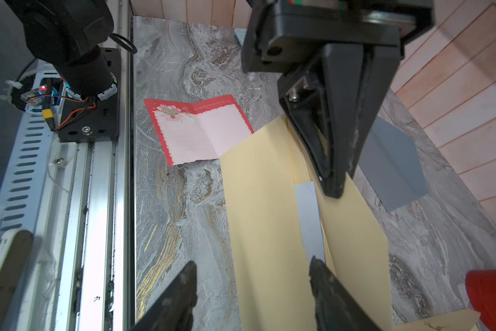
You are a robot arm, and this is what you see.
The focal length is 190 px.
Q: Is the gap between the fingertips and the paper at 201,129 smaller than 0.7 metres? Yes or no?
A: yes
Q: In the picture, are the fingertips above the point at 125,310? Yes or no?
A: yes
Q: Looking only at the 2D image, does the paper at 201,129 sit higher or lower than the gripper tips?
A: higher
